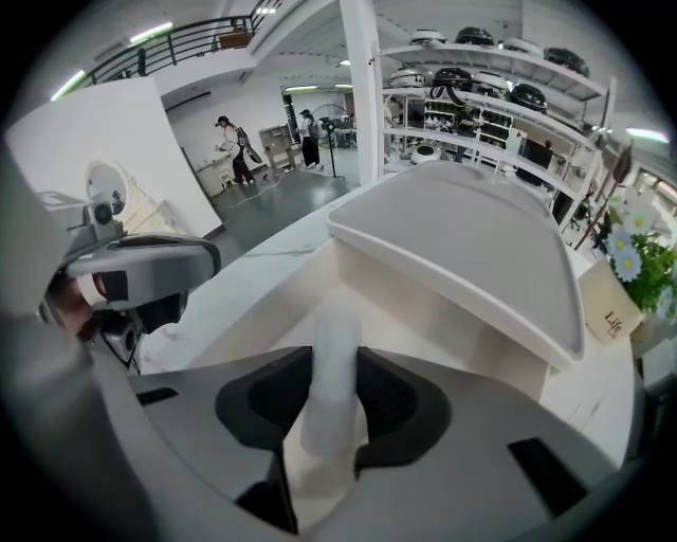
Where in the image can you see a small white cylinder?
[339,327]

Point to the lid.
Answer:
(464,244)

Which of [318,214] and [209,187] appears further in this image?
[209,187]

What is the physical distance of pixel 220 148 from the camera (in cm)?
294.3

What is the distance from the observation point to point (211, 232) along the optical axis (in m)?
1.861

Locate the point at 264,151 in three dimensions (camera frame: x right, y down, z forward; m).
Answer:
(-2.068, -3.380, 3.794)

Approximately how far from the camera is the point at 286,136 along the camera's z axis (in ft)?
12.707

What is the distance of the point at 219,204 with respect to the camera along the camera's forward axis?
2.854 metres

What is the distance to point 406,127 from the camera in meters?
1.508

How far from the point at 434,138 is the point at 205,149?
15.715 feet

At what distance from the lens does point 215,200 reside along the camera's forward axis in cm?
314.9

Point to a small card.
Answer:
(611, 309)

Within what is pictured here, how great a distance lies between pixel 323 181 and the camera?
8.311 feet

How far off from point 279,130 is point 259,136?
0.623m

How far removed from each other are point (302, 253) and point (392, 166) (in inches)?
78.56

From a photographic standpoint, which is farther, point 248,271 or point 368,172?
point 368,172

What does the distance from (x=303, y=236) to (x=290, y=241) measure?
0.90 inches

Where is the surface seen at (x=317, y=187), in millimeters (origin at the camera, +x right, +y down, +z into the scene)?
(-301, -1298, 2395)

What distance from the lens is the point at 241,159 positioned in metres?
3.159
